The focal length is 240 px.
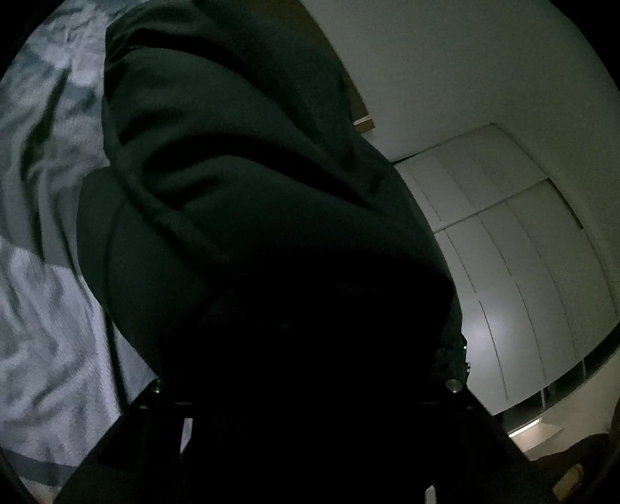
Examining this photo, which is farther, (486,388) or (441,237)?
(441,237)

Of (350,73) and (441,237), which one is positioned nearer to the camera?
(350,73)

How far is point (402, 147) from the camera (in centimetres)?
175.6

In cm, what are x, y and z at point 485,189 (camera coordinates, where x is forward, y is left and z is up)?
(137.5, -136.0, 54.1)

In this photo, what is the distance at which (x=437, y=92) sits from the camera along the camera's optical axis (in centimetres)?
128.1

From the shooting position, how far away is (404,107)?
4.624ft

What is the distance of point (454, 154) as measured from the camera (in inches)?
63.52

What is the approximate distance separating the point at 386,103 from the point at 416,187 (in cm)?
71.1

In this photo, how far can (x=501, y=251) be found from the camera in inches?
46.31

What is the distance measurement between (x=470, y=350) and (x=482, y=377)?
7.53 inches

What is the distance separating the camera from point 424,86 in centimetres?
124.7

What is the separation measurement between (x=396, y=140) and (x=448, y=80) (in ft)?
2.400

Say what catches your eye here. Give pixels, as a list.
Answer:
- patterned grey-white bed cover (43, 318)
- plain wall (446, 62)
- dark garment (240, 186)

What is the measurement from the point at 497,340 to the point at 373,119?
1708mm

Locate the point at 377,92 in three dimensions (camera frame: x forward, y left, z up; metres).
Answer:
(1.301, -0.491, 1.170)

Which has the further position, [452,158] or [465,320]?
[452,158]

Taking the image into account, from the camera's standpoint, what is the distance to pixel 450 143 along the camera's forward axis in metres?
1.671

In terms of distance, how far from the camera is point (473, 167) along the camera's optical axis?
148.2 centimetres
